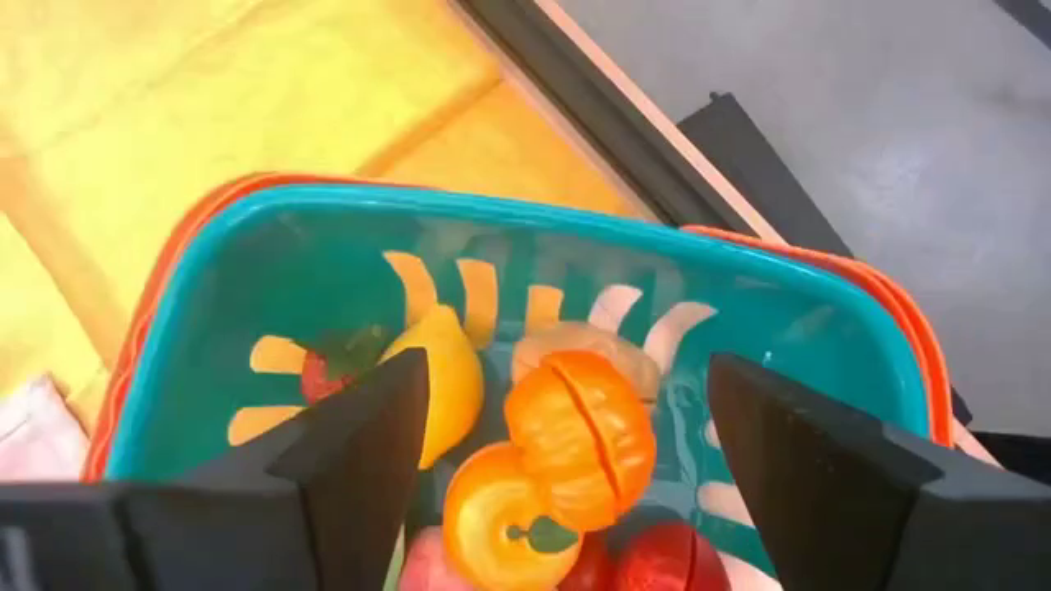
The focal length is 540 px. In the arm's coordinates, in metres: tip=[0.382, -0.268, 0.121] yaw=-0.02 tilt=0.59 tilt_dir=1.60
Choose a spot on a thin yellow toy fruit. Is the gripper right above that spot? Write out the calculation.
Thin yellow toy fruit: at (436, 334)
Spot straight below the gripper: (564, 394)
Gap right in the picture: about -0.046 m
Gap up in the picture: about 0.024 m
Picture right, in the arm's axes = (cos(yaw), sin(yaw)) = (cos(-0.02), sin(-0.02)) = (1.000, -0.020)
Picture up, in the arm's axes = (-sin(yaw), cos(yaw)) = (0.020, 1.000)
Move = gap right * picture right + gap up * picture up = -0.046 * (1.000, -0.020) + 0.024 * (0.020, 1.000) = (-0.046, 0.025) m
Target = tip + move = (0.382, -0.268) + (-0.046, 0.025) = (0.336, -0.243) m
Distance to move = sqrt((-0.046)^2 + 0.025^2) = 0.052 m
Lined up (within 0.02 m)? 0.052 >= 0.02, so no
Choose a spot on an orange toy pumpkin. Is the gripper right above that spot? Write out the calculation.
Orange toy pumpkin: at (575, 411)
Spot straight below the gripper: (564, 394)
Gap right in the picture: about 0.003 m
Gap up in the picture: about -0.005 m
Picture right, in the arm's axes = (cos(yaw), sin(yaw)) = (cos(-0.02), sin(-0.02)) = (1.000, -0.020)
Picture up, in the arm's axes = (-sin(yaw), cos(yaw)) = (0.020, 1.000)
Move = gap right * picture right + gap up * picture up = 0.003 * (1.000, -0.020) + (-0.005) * (0.020, 1.000) = (0.003, -0.005) m
Target = tip + move = (0.382, -0.268) + (0.003, -0.005) = (0.385, -0.273) m
Distance to move = sqrt(0.003^2 + (-0.005)^2) = 0.006 m
Lined up (within 0.02 m)? 0.006 < 0.02, so yes
